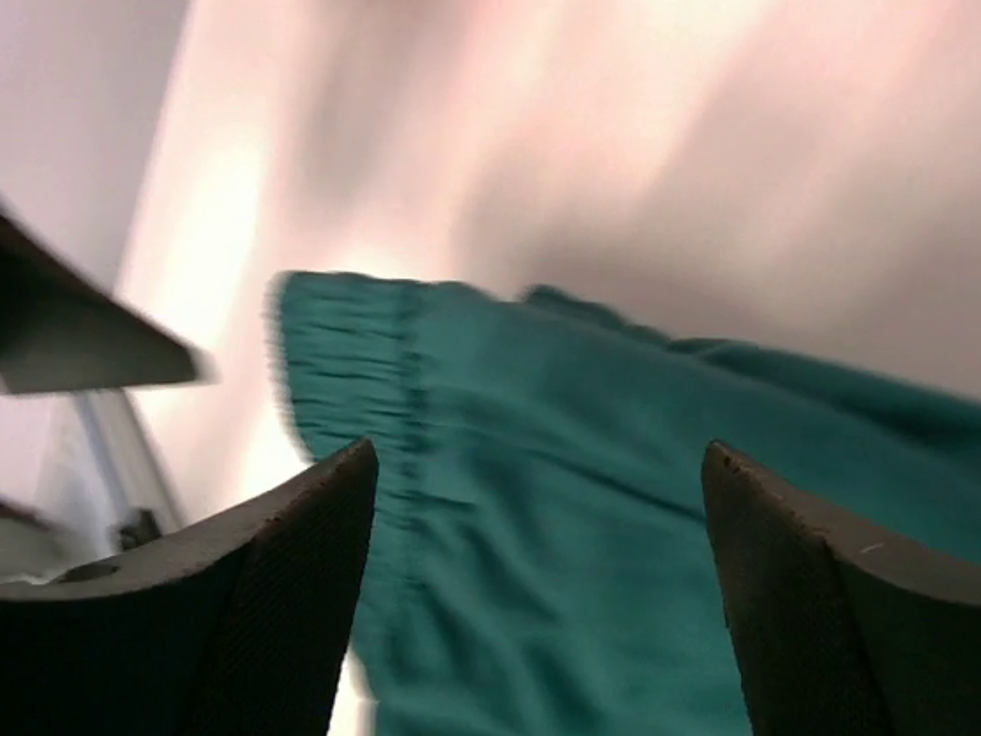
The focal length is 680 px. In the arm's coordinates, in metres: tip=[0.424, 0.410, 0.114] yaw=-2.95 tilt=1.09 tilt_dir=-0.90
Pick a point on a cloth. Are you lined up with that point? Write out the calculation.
Cloth: at (567, 525)
Spot straight below the gripper: (674, 403)
Offset right in the image: about -0.034 m
Offset up in the image: about -0.039 m
Image right, in the arm's axes = (cos(yaw), sin(yaw)) = (cos(-2.95), sin(-2.95)) = (-0.982, -0.190)
Image up, in the arm's axes = (-sin(yaw), cos(yaw)) = (0.190, -0.982)
Move = offset right * image right + offset up * image up = -0.034 * (-0.982, -0.190) + (-0.039) * (0.190, -0.982) = (0.026, 0.045) m
Target = tip + move = (0.424, 0.410) + (0.026, 0.045) = (0.450, 0.455) m
Distance to move = sqrt(0.026^2 + 0.045^2) = 0.052 m
Lined up (within 0.02 m)? 0.052 >= 0.02, so no
